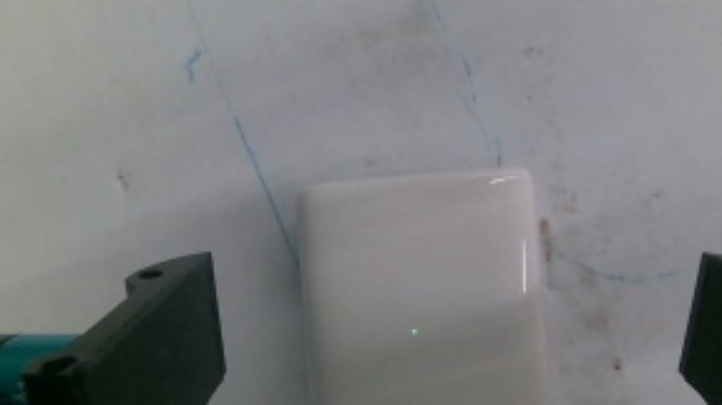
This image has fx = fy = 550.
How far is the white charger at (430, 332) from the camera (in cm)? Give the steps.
Actual size ≈ 4.5 cm
Endpoints: (309, 341), (545, 325)
Size in pixels = sqrt((545 - 309)^2 + (341 - 325)^2) = 237 px
Distance = focal length * actual size / size in pixels = 550 * 4.5 / 237 = 10.4 cm
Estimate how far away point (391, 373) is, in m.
0.104
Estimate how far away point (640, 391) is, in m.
0.128
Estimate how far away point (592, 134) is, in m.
0.129
